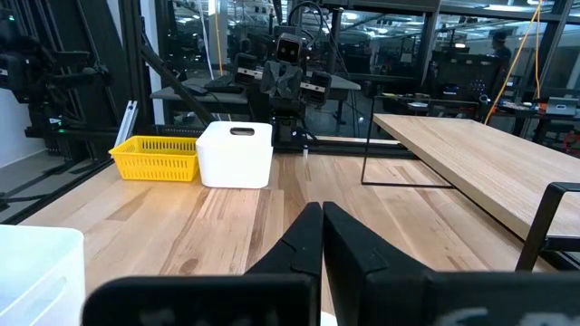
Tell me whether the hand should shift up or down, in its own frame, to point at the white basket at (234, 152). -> down
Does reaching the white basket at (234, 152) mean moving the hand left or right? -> left
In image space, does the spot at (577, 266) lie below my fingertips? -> yes
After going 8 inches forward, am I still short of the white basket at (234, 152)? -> yes
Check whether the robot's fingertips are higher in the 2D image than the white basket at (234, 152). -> no
